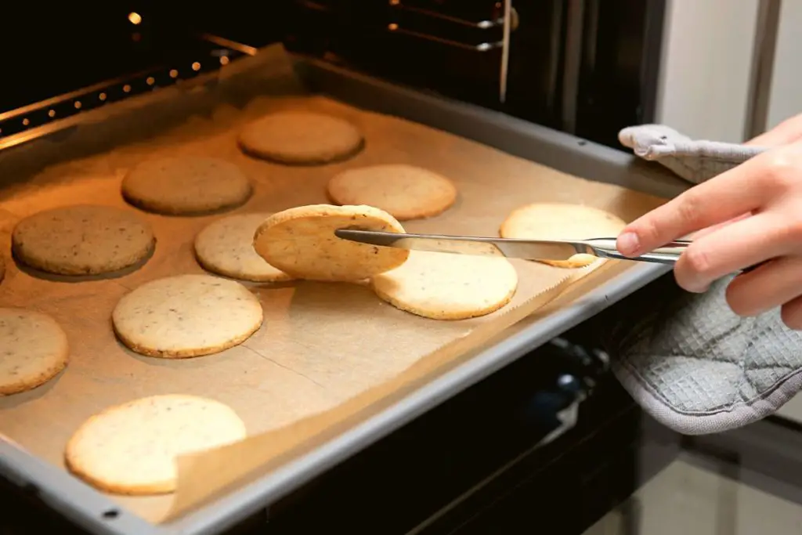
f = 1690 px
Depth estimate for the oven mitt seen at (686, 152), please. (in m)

0.832 metres.

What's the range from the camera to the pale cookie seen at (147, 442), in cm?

70.4 centimetres.

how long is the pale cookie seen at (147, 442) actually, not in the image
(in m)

0.074 metres.

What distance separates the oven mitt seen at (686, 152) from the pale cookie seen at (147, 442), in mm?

306 millimetres.

